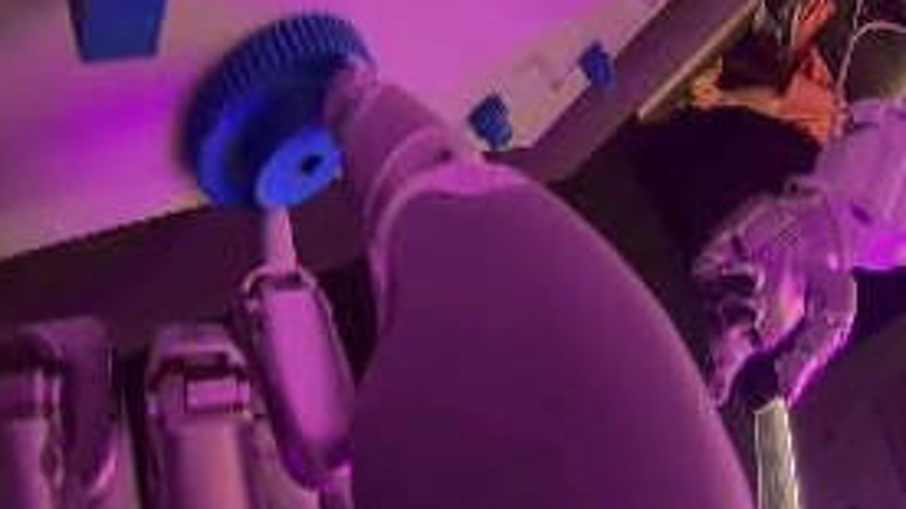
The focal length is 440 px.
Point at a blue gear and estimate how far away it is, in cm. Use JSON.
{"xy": [257, 132], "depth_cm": 11.6}
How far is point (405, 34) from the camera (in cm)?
14.2
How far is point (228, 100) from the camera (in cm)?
10.4
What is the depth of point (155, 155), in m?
0.115
